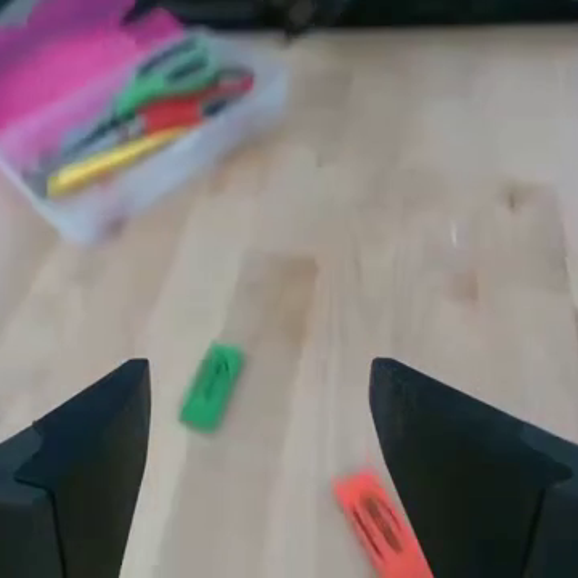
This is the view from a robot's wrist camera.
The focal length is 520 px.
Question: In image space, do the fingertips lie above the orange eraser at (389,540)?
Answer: Yes.

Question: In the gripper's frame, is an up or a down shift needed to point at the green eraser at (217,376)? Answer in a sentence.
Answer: For pointing at the green eraser at (217,376), the required vertical shift in the gripper frame is down.

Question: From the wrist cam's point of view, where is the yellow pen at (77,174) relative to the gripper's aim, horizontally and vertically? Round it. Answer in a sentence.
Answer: For a straight-on approach to the yellow pen at (77,174), shift the end effector 0.12 m to the left and 0.01 m up.

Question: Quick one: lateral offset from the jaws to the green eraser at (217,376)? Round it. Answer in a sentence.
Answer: Laterally, the green eraser at (217,376) lies away from the gripper tips by 0.01 m to the left.

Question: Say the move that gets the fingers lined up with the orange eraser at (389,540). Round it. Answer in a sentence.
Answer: Depth aside, aligning with the orange eraser at (389,540) needs a move of 0.06 m to the right and 0.12 m down.

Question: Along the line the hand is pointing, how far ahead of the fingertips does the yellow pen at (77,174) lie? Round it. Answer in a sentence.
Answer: The approach depth from the fingertips to the yellow pen at (77,174) is about 0.31 m.

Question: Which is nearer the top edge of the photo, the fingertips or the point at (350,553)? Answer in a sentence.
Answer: The fingertips are closer to the top edge than the point at (350,553).

